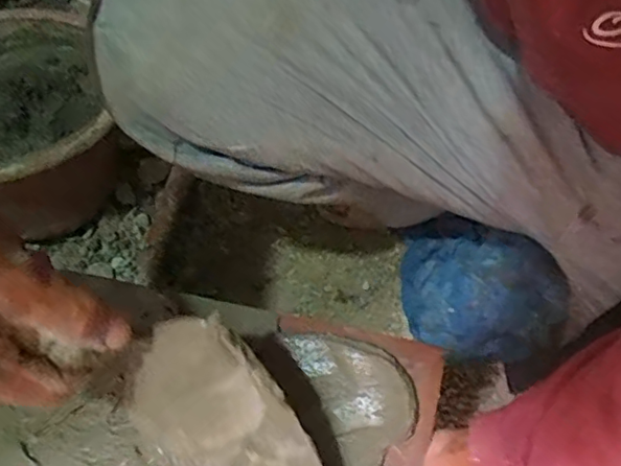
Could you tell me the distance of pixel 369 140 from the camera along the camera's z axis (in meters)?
0.386

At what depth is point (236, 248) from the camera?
70.1 centimetres

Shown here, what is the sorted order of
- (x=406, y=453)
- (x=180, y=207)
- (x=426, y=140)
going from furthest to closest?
(x=180, y=207), (x=426, y=140), (x=406, y=453)

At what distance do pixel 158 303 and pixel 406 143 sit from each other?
0.647ft

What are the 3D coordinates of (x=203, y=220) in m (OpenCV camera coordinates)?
(-0.123, -0.014, 0.686)

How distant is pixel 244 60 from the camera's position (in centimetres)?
34.3

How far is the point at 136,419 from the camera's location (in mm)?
326

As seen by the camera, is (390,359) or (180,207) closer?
(390,359)

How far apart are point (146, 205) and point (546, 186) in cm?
46.1

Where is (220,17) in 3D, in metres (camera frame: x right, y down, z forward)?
(-0.051, -0.123, 0.340)

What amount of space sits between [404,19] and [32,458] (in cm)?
35.9

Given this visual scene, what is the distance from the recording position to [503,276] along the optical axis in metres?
0.582

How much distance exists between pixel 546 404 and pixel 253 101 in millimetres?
230

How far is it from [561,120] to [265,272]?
14.64 inches

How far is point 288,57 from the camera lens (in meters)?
0.349

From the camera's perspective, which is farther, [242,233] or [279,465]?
[242,233]

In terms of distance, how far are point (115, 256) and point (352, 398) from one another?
40.0cm

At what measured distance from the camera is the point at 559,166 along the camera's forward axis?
39.0 centimetres

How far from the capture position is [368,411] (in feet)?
1.139

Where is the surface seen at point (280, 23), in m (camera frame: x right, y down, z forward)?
(-0.017, -0.121, 0.346)

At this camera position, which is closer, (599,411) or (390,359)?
(599,411)

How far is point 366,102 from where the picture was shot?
376 mm

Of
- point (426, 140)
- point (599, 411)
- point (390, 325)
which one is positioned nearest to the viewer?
point (599, 411)
